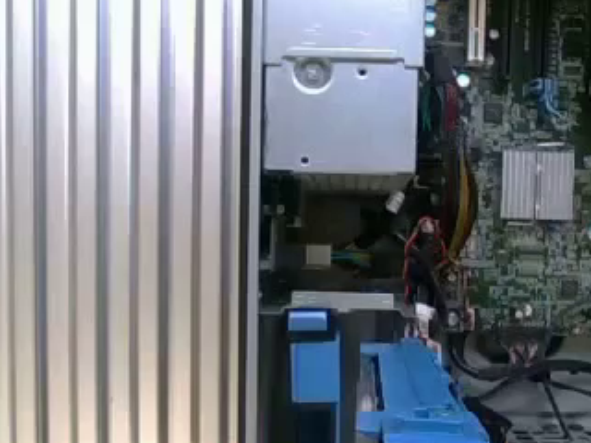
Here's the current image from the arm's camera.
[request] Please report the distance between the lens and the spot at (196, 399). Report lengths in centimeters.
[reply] 46.8
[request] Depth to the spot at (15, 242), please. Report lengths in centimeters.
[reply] 47.7
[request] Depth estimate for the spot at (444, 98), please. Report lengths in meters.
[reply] 0.374
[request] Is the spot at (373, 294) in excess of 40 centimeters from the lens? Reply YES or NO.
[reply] NO
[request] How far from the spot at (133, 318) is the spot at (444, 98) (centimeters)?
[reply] 23.8
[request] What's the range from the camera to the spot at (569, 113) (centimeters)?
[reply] 43.5
